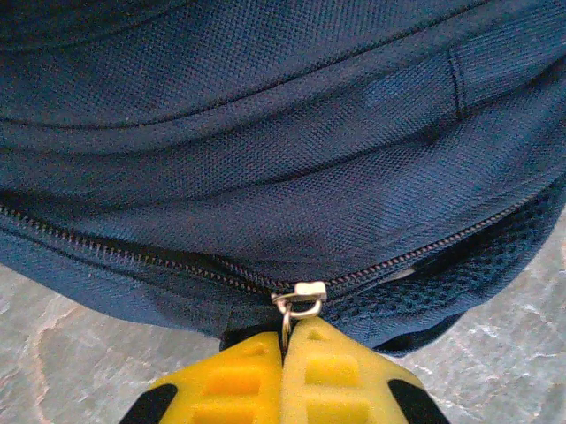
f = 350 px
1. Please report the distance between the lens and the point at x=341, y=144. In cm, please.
8.4 cm.
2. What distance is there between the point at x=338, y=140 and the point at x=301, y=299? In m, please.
0.041 m.
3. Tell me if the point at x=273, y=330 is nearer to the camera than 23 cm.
Yes.
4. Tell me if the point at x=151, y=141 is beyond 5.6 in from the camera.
No.
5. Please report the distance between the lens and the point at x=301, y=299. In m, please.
0.090 m.
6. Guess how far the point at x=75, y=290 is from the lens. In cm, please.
9.4 cm.
